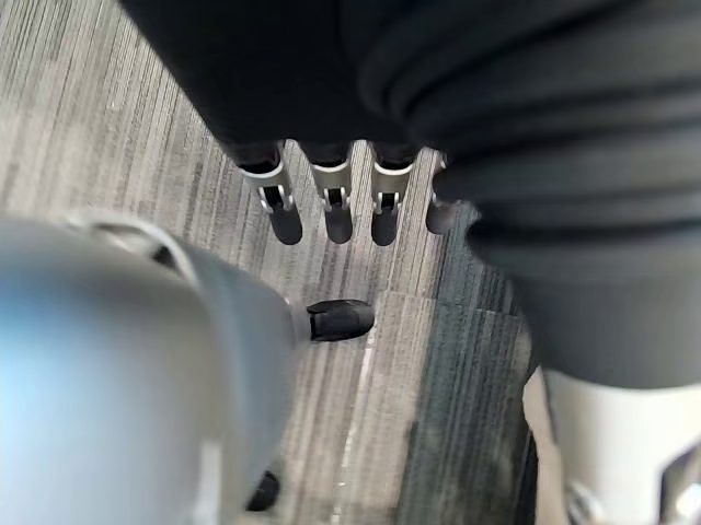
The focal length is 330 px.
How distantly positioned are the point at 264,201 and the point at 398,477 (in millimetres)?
610

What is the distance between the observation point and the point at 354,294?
581mm

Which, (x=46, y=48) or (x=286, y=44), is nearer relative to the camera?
(x=286, y=44)

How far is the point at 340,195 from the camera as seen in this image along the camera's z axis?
0.512 ft

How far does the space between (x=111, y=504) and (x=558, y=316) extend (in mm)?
135

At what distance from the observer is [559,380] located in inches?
2.93

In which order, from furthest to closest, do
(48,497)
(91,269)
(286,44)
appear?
1. (91,269)
2. (48,497)
3. (286,44)

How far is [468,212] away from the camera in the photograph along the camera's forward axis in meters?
0.59

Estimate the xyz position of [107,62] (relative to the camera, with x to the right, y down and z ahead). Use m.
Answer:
(-0.432, -0.361, 0.566)

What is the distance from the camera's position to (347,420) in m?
0.59

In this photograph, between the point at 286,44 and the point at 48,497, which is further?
the point at 48,497

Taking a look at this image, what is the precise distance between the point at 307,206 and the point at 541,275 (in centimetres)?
54.1

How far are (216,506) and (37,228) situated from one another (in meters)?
0.12

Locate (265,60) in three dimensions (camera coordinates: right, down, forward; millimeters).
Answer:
(-19, -42, 65)

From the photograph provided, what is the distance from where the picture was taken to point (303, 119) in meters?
0.08

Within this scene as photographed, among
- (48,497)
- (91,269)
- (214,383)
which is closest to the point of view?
(48,497)

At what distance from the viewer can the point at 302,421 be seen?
58.3 centimetres

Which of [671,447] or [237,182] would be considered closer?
[671,447]

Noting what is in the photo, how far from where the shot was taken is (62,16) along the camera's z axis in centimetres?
56.6

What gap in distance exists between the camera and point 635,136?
0.155 ft

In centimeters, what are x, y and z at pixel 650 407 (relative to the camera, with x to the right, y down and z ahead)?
(5.7, 2.6, 6.5)

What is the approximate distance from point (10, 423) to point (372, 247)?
0.52 meters

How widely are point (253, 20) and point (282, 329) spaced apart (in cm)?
20.3
